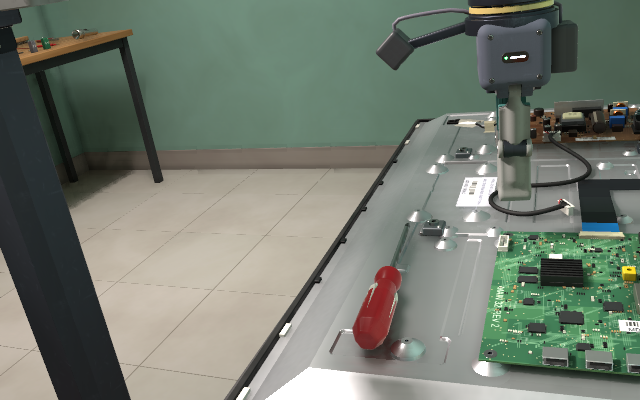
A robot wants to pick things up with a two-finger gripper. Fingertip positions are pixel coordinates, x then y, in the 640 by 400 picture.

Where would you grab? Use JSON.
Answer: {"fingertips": [[525, 273], [599, 276]]}

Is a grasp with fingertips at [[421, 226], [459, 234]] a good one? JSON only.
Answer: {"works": false, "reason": "slips"}

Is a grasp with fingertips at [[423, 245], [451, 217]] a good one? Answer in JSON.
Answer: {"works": true}

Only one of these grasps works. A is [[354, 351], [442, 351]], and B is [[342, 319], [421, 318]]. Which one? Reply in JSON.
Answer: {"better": "B", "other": "slips"}

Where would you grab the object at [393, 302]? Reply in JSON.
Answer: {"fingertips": [[355, 312], [410, 316]]}

